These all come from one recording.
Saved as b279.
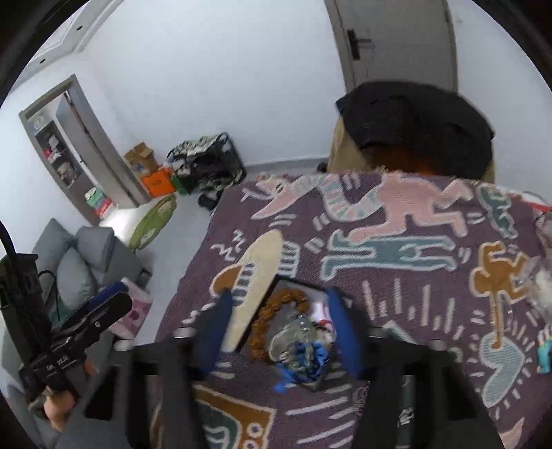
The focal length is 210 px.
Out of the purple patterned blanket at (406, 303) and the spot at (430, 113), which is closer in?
the purple patterned blanket at (406, 303)
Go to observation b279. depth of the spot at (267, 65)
1136 mm
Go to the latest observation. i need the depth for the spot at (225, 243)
406 mm
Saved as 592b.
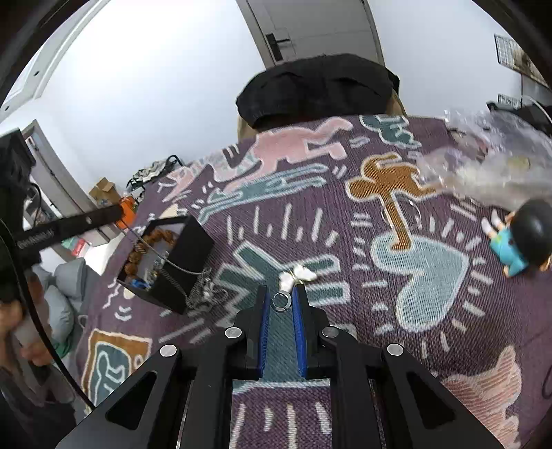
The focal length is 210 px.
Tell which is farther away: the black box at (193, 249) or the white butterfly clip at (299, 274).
the black box
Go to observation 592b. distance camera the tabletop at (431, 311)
146 mm
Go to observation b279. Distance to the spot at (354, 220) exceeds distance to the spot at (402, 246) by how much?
62 mm
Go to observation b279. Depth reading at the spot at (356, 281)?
290 mm
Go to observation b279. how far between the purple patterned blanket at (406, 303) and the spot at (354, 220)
175 mm
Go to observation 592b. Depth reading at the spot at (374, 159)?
305 mm
